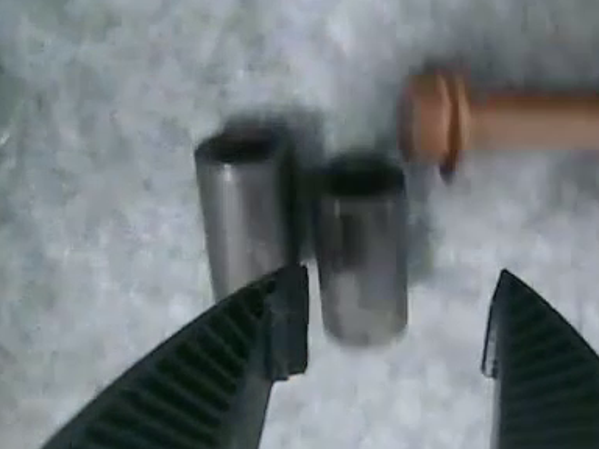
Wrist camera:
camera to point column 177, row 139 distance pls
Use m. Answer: Approximately 0.139 m.
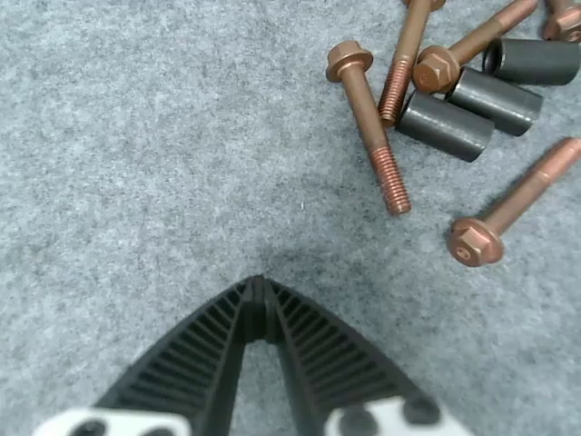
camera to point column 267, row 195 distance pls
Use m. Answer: Approximately 0.167 m.
